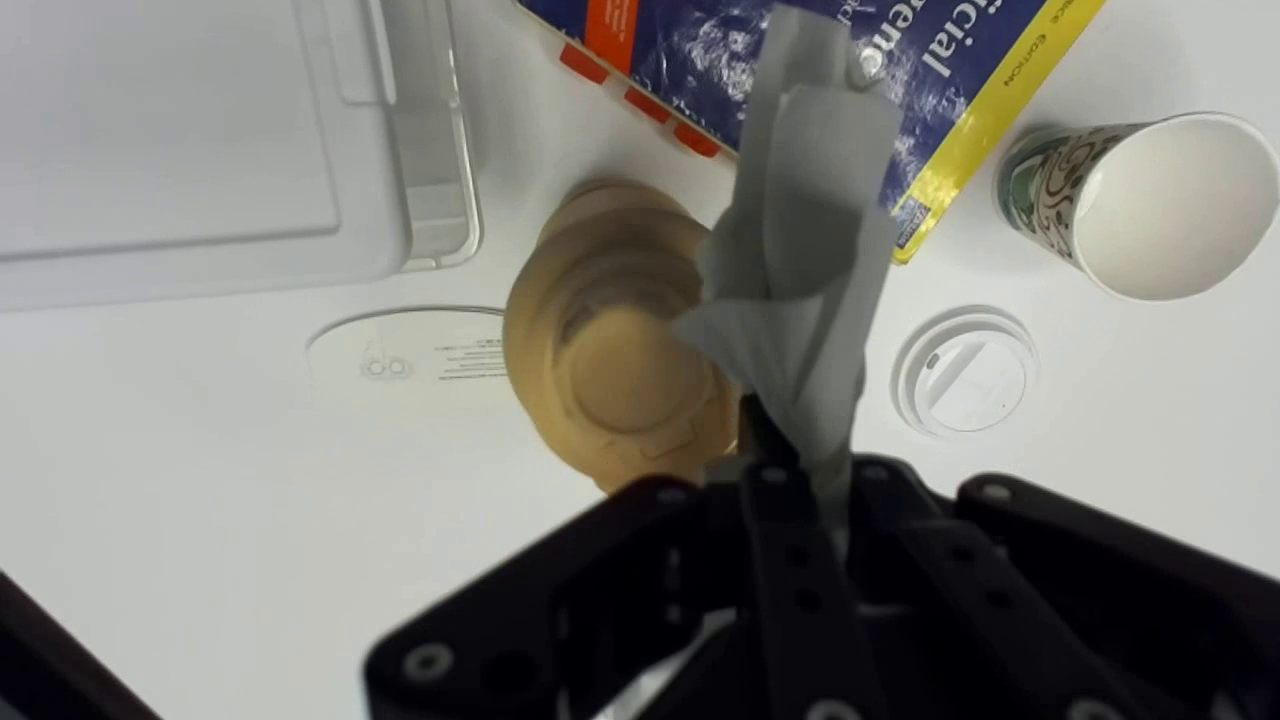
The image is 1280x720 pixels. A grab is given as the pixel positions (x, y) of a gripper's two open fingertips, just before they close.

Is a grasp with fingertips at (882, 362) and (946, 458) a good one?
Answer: No

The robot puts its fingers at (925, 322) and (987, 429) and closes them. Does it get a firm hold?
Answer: Yes

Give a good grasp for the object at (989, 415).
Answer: [[933, 313], [1033, 393]]

